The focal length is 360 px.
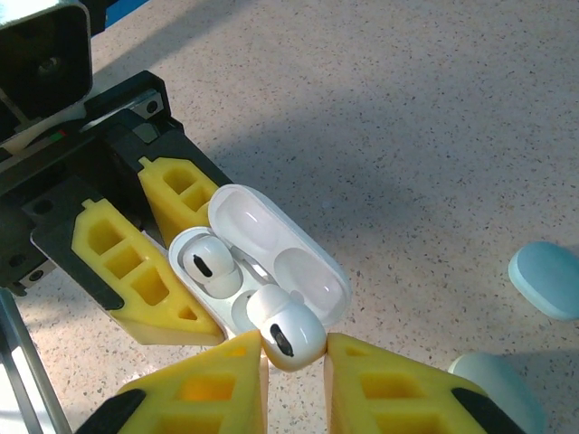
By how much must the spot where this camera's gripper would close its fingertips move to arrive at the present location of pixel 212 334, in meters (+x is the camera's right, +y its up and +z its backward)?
(-0.028, -0.005, -0.028)

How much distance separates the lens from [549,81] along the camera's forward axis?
13.81 inches

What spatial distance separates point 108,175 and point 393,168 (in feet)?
0.852

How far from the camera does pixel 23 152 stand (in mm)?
124

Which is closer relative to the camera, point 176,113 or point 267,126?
point 267,126

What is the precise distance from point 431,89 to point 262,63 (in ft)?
0.655

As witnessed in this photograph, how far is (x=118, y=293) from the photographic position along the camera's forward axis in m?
0.115

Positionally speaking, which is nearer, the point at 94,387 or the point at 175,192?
the point at 175,192

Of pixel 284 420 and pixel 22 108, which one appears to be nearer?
pixel 22 108

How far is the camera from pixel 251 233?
122 mm

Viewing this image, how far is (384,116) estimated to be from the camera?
0.366 m

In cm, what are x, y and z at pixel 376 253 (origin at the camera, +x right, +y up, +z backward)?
(7.3, -2.8, -30.2)

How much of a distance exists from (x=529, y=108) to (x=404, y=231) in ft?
0.596

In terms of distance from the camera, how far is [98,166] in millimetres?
140

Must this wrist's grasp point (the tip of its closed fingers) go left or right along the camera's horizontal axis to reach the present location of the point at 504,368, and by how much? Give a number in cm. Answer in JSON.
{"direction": "right", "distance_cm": 13.8}

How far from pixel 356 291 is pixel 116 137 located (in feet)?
0.714

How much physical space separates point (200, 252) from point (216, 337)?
32 millimetres

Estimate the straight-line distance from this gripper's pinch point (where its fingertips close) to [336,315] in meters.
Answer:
0.024

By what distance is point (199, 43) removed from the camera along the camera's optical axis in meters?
0.470

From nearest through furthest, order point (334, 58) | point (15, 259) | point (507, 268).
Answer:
point (15, 259), point (507, 268), point (334, 58)

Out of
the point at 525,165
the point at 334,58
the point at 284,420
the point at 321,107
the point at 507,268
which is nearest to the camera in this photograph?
the point at 284,420

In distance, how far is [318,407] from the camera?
0.845 feet

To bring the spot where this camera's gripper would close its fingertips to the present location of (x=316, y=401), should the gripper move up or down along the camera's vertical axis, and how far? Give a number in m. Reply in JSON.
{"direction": "down", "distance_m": 0.099}

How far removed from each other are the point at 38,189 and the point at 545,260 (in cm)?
30.4

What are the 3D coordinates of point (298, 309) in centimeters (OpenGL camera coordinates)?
(0.2, -2.1, -8.4)

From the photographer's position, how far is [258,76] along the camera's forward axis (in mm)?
424

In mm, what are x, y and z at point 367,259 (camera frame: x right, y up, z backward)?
(65, -33, -301)
